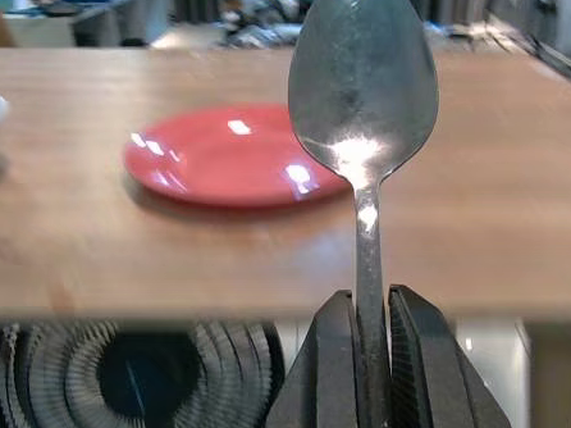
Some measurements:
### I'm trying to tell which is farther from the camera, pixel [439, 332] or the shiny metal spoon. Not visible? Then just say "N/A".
The shiny metal spoon is more distant.

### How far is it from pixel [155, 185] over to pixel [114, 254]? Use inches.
Best guess: 2.8 inches.

